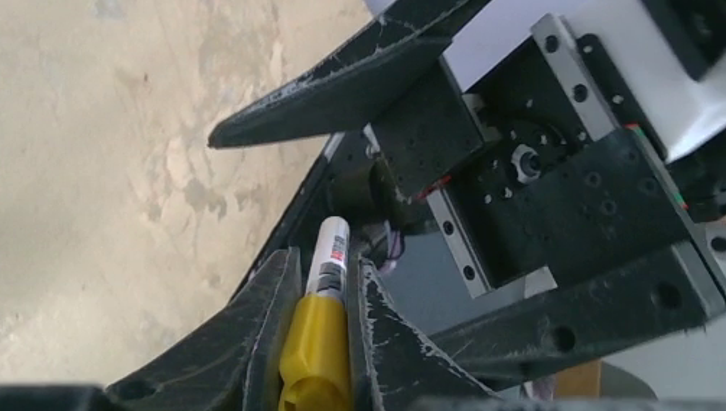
<question>Which is nearer to us in this shot, point [643, 51] or point [84, 329]?</question>
<answer>point [643, 51]</answer>
<question>What distance is point [328, 67] from the camera at in millimetres?</question>
<answer>213 millimeters</answer>
<question>What is the depth value of point [653, 2] in millimetres?</question>
<answer>185 millimeters</answer>
<question>Which is nearest the camera out of point [722, 175] and point [427, 250]?</question>
<answer>point [722, 175]</answer>
<question>Give me the range from the camera to point [400, 335]. Use millimetres.</question>
<answer>95 millimeters</answer>
<question>How far from point [427, 250] is point [653, 2] in millimetres?</question>
<answer>630 millimeters</answer>
<question>Point [84, 329] from point [328, 67], distance in millimetres?</question>
<answer>316 millimeters</answer>
<question>How far apart, point to point, are point [643, 51] and point [722, 175] in millimetres?</question>
<answer>71 millimeters</answer>
